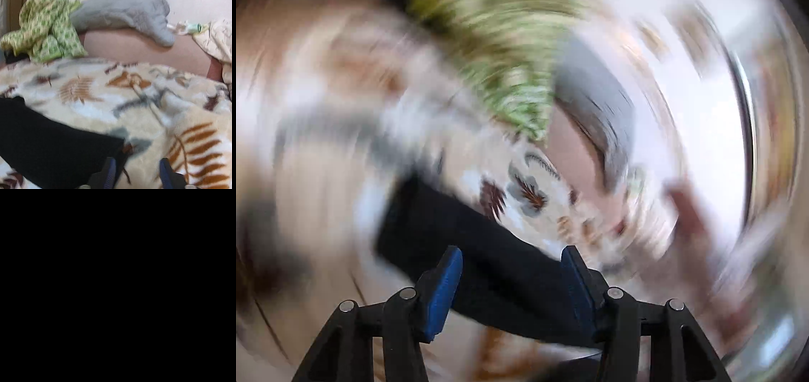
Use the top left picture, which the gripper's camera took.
<question>Of the black pants seen at (x=40, y=141) and the blanket seen at (x=156, y=104), which has the smaller depth?</question>
<answer>The black pants.</answer>
<question>Which is more close to camera, the spot at pixel (x=108, y=83) or the spot at pixel (x=171, y=95)?</question>
<answer>The spot at pixel (x=171, y=95).</answer>
<question>Distance from camera to the spot at pixel (x=44, y=107): does it exceed 40 cm? Reply YES or NO.</question>
<answer>NO.</answer>
<question>Could you estimate how far the spot at pixel (x=141, y=153) is from the camera, in cm?</question>
<answer>21.4 cm.</answer>
<question>What is the Euclidean distance between the black pants seen at (x=40, y=141) and the blanket seen at (x=156, y=104), in cm?</question>
<answer>26.1 cm.</answer>
